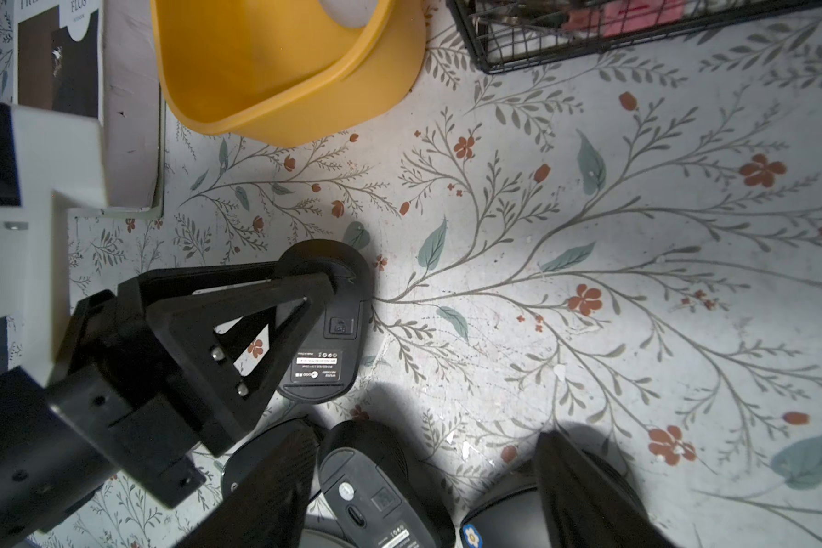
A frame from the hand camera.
my fingertips and the black mouse seen at (328, 353), less than 80 millimeters apart? no
